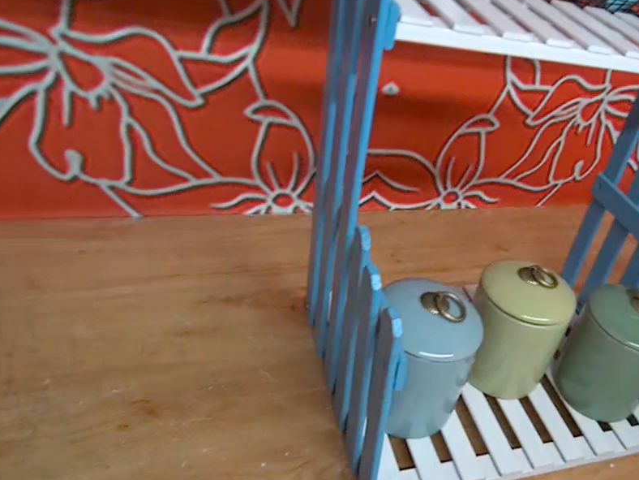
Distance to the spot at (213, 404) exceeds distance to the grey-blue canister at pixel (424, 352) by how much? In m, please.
0.077 meters
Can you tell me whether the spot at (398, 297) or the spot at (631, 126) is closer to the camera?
the spot at (398, 297)
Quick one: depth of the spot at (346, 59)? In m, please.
0.356 meters
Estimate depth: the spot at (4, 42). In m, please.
0.531 meters
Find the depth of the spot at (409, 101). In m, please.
0.658 meters
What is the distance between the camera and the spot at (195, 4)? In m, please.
0.551 meters
